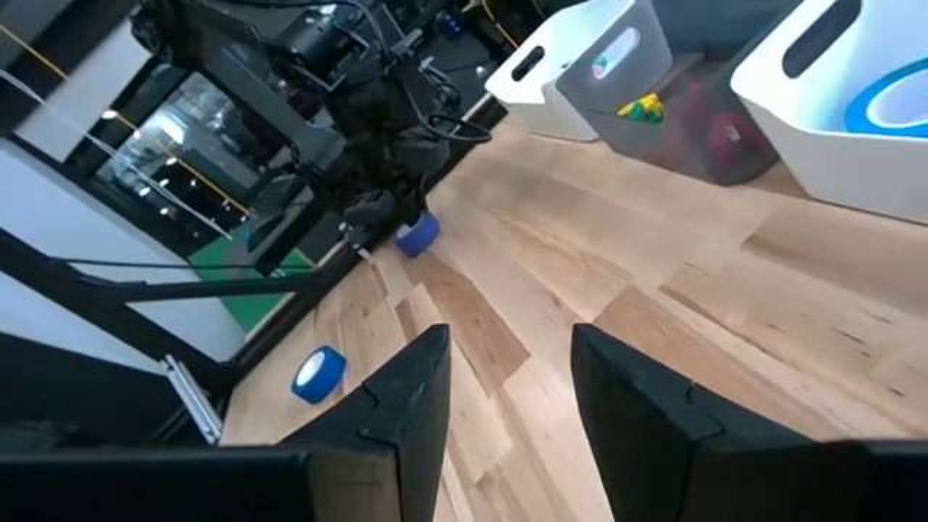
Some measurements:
Considering the location of the blue tape roll at <321, 371>, what displacement along the camera's left/right, up/down and forward/back would the grey bin at <706, 142> need to reach it? Roughly is fine. 31 centimeters to the left, 19 centimeters down, 21 centimeters forward
Looking at the blue tape roll, would the white bin at <859, 171> have to come closer to the camera or go farther from it to end up there? farther
To put the blue tape roll where the white bin at <859, 171> is, should it go right or left in the photo? right
Answer up or down. In the frame, which way is the blue tape roll from the white bin at <859, 171>? down
Does the blue tape roll come in wider than 3 centimeters? Answer yes or no. yes
